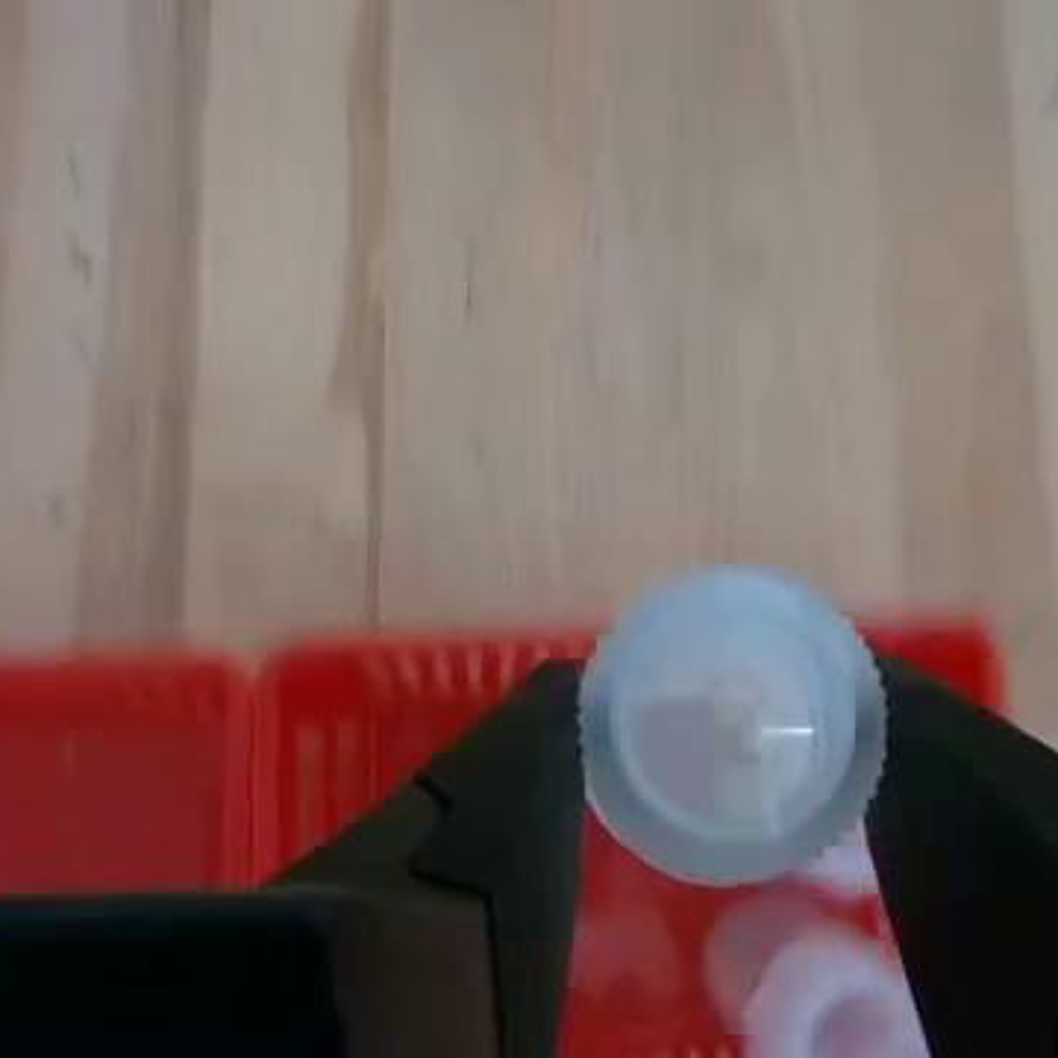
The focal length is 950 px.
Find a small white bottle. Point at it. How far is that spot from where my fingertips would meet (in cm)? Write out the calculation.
Where the fingertips would meet: pixel (717, 696), depth ≈ 10.9 cm
Small white bottle: pixel (730, 724), depth ≈ 8.9 cm
Forward = object depth - fingertip depth = 8.9 - 10.9 = -2.0 cm
Right of the fingertips ≈ -0.1 cm
Down from the fingertips ≈ -0.1 cm
Straight-line distance = √(forward² + right² + down²) = √((-2.0)² + (-0.1)² + (-0.1)²) = 2.0 cm
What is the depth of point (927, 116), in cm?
28.5
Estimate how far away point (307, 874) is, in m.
0.060
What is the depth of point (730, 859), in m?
0.088
